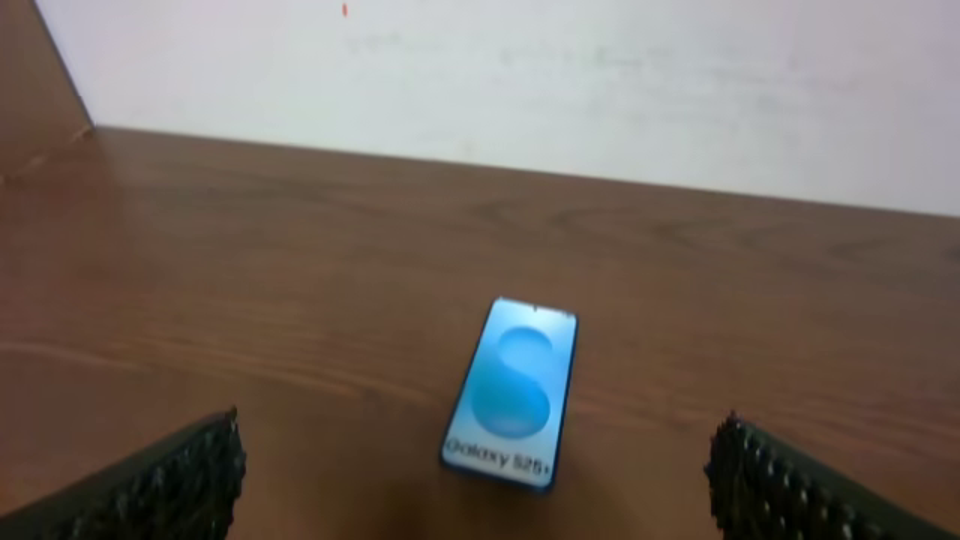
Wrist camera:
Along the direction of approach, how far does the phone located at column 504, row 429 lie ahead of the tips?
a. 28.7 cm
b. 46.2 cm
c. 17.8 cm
c
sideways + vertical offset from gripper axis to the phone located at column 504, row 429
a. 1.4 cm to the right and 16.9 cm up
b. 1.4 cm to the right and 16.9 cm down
b
